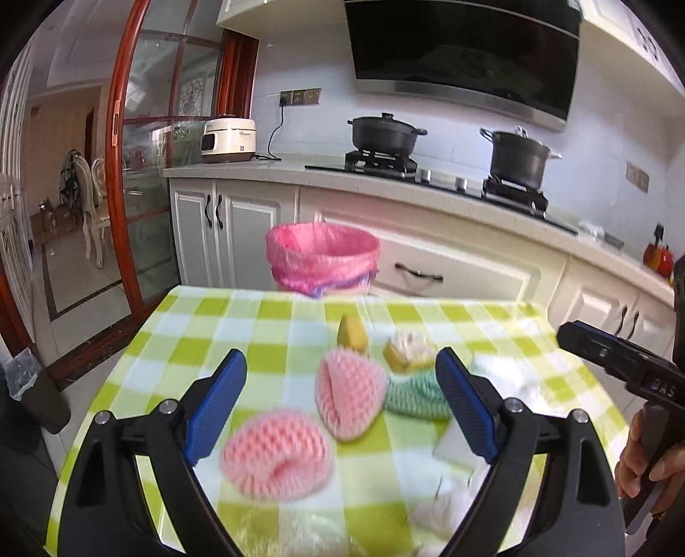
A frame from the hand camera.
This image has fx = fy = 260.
Distance of the spot at (x=394, y=423) from the lens (cm)? Round it. Don't use digits.
Twenty-six centimetres.

Is the distance from the camera to the spot at (x=302, y=251) smaller than the distance from the camera to the spot at (x=218, y=87)?
Yes.

I need to know: is the spot at (x=148, y=182) nearer the camera than the spot at (x=236, y=85) is?
Yes.

what's the real distance the spot at (x=236, y=85) to the spot at (x=394, y=423)
(in cm) Round it. Don't use digits.
One hundred seventy-eight centimetres.

If I drew a straight line from the spot at (x=333, y=207) to the spot at (x=218, y=87), how long would it be (cm)? Round it. Don't use digits.
One hundred twenty-four centimetres.

